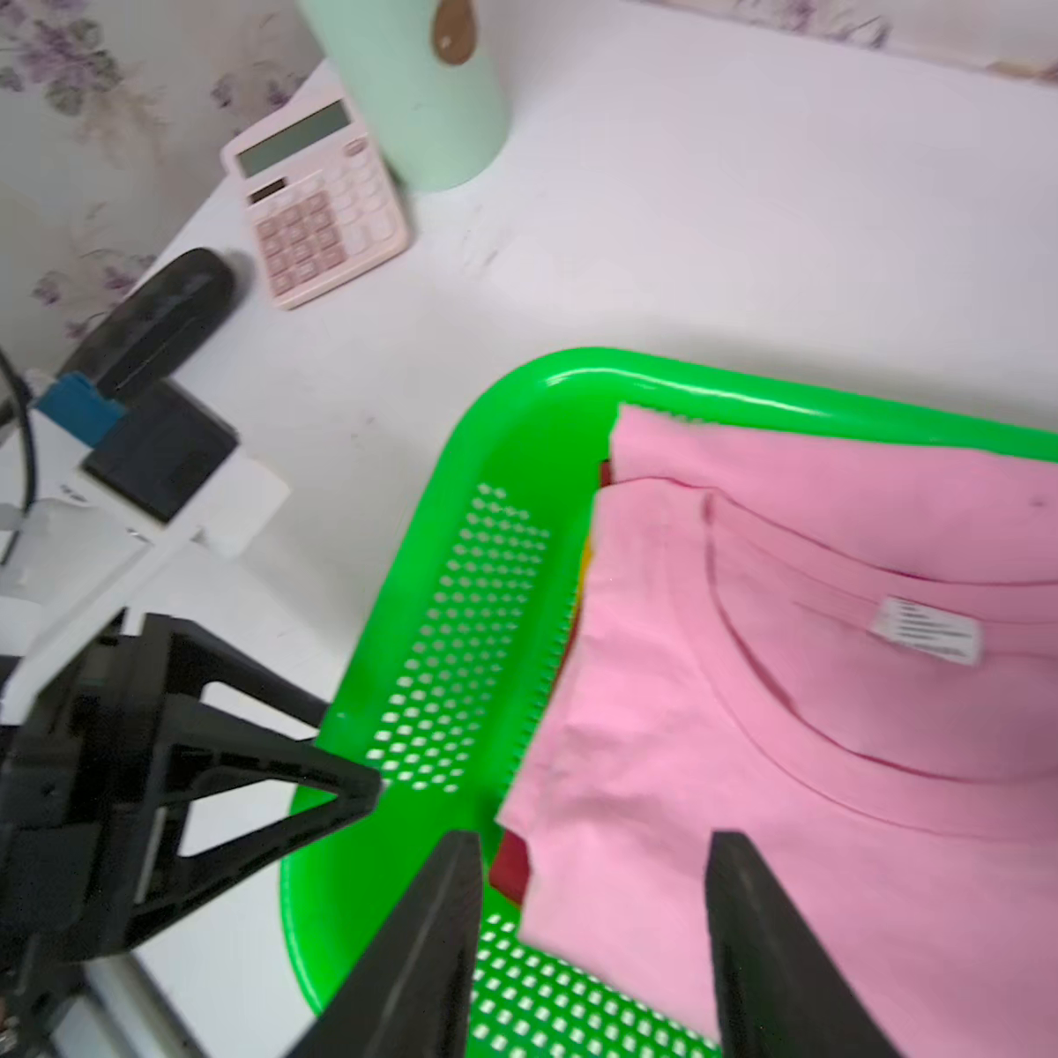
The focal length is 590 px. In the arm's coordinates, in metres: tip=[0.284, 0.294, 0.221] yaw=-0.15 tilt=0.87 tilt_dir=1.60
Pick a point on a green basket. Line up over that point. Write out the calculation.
Green basket: pixel (438, 707)
Spot straight below the gripper: (660, 818)
Gap right in the image ~ -0.099 m
Gap up in the image ~ 0.041 m
Image right, in the arm's axes = (cos(yaw), sin(yaw)) = (cos(-0.15), sin(-0.15)) = (0.989, -0.149)
Image up, in the arm's axes = (-sin(yaw), cos(yaw)) = (0.149, 0.989)
Move = gap right * image right + gap up * image up = -0.099 * (0.989, -0.149) + 0.041 * (0.149, 0.989) = (-0.092, 0.055) m
New position = tip + move = (0.284, 0.294) + (-0.092, 0.055) = (0.192, 0.349) m
Length of the move = sqrt((-0.092)**2 + 0.055**2) = 0.107 m
Lined up to begin with (within 0.02 m)? 0.107 >= 0.02, so no
